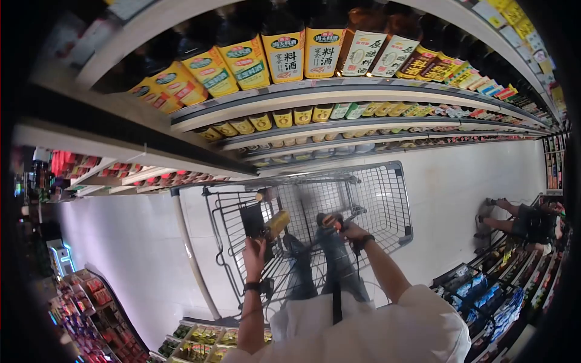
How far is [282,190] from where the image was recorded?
100.5 cm

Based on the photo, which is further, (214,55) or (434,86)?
(434,86)

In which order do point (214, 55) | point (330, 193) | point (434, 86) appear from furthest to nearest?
point (330, 193) → point (434, 86) → point (214, 55)

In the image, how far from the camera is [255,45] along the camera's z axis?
222mm

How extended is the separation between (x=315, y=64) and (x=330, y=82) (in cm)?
7.0

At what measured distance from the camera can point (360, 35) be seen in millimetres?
220

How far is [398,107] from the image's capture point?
550 mm

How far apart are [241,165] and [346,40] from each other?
3.511 ft

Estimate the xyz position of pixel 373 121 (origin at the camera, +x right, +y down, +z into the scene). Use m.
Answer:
(0.324, -0.244, 0.689)

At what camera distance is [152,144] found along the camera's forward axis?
0.67 m

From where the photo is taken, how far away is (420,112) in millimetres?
599

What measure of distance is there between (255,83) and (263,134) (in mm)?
352

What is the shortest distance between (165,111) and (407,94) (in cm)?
64.0

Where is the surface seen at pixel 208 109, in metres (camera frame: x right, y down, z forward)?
(-0.196, -0.163, 0.373)

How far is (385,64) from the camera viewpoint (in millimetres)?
298

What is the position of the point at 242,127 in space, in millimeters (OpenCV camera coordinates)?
(-170, -175, 583)

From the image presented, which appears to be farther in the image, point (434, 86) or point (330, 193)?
point (330, 193)

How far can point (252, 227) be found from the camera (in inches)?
28.54

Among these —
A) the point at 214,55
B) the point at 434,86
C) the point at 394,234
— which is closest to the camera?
the point at 214,55

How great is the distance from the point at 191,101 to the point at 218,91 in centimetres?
7.3

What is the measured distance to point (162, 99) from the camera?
292 mm

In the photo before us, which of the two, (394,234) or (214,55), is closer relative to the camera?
(214,55)

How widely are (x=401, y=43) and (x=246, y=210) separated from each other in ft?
2.42
